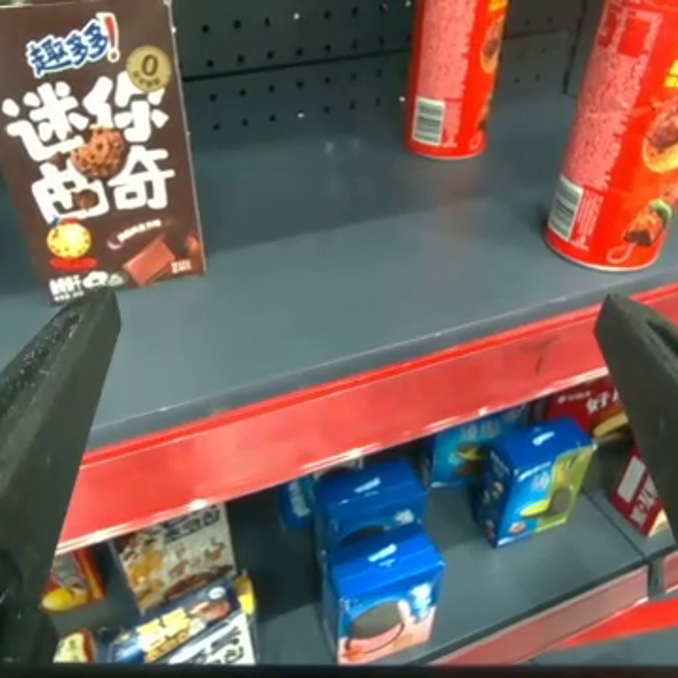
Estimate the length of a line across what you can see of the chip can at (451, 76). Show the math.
Actual size ≈ 6.6 cm
Edges: (411, 71), (495, 82)
Apparent size = √((495 − 411)² + (82 − 71)²) = 85 px
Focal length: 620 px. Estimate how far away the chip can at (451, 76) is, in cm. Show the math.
Distance = focal length × actual size ÷ apparent size = 620 × 6.6 ÷ 85 = 48.1 cm
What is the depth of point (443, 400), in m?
0.34
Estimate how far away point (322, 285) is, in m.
0.36
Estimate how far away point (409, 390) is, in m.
0.33
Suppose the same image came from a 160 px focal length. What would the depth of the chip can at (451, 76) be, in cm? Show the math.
Distance = focal length × actual size ÷ apparent size = 160 × 6.6 ÷ 85 = 12.4 cm
